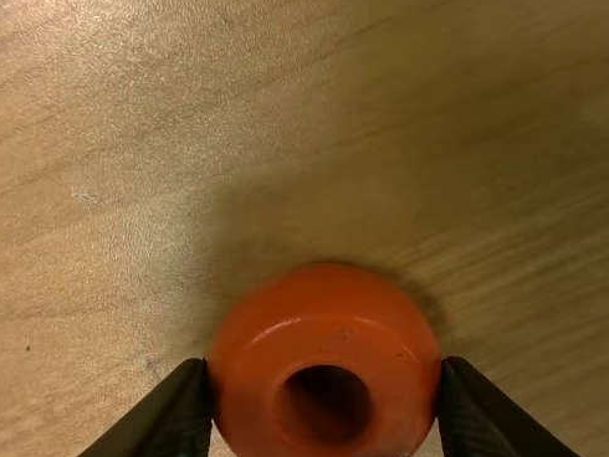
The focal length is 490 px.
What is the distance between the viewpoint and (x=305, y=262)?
0.318ft

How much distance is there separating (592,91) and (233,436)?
0.293 feet

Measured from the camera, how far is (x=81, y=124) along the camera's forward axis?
0.291 ft

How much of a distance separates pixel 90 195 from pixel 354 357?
0.06m

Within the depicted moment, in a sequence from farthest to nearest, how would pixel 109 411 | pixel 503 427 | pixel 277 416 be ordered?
pixel 109 411
pixel 277 416
pixel 503 427

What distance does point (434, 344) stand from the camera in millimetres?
87

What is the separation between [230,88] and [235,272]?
3.6cm

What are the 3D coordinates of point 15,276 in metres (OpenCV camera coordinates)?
(-0.058, 0.010, 0.098)

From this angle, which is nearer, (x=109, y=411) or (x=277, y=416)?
(x=277, y=416)

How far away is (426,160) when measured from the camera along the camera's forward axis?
0.09m

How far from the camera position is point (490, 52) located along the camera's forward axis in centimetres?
8.4

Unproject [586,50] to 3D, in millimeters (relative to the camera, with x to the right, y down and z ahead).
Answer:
(50, -32, 84)

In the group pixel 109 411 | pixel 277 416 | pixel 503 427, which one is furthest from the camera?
pixel 109 411

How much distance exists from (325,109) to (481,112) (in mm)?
29

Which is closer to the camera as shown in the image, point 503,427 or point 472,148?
point 503,427

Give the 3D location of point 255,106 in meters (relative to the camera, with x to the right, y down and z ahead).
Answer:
(-0.009, -0.022, 0.087)

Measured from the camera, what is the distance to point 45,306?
0.10 metres

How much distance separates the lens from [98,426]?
0.11 metres

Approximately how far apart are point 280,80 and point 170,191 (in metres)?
0.03

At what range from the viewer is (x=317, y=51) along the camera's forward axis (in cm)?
8.4

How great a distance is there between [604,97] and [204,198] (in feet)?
0.25

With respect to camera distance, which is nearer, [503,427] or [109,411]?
[503,427]

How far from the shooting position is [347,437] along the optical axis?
0.288 ft
